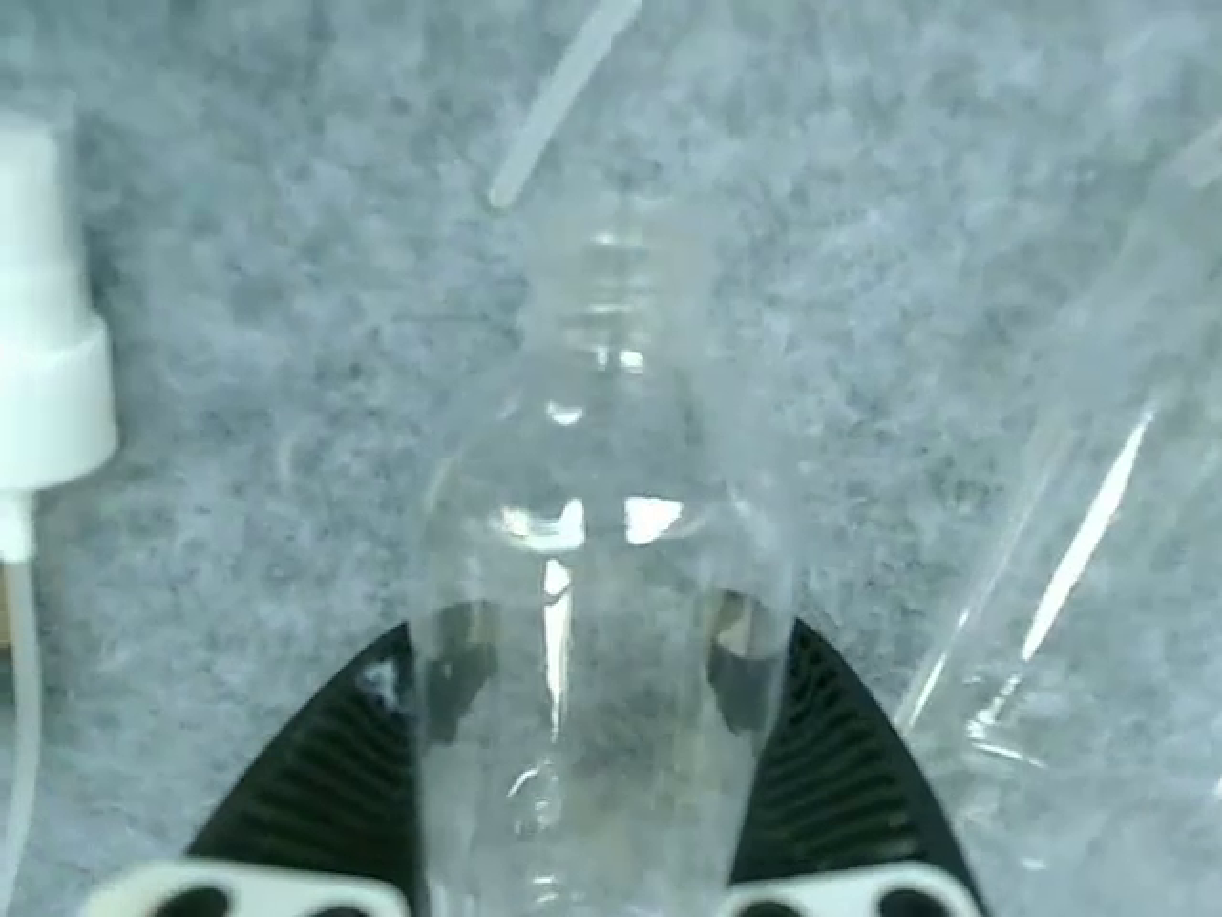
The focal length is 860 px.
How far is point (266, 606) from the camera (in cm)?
13.1
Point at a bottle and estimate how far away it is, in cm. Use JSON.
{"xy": [600, 635], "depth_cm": 11.5}
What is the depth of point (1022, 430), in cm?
11.0
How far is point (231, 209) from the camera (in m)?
0.102
